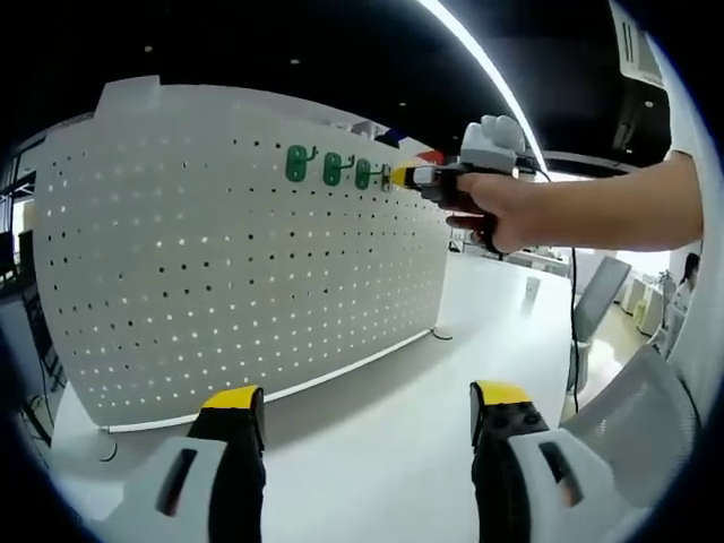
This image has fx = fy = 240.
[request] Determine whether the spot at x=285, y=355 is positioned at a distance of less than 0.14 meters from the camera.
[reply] no
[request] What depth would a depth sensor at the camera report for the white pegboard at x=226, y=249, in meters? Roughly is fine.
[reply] 0.22 meters, roughly.
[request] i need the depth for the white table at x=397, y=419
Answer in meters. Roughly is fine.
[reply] It's about 0.29 meters away.
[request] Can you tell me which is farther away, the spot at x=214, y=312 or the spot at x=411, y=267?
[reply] The spot at x=411, y=267 is further.
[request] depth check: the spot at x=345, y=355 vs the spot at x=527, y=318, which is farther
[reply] It's the spot at x=527, y=318.
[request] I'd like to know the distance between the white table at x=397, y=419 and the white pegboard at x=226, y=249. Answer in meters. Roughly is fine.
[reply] Just about 0.30 meters.
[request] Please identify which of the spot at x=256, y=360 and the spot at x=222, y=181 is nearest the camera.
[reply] The closer one is the spot at x=222, y=181.
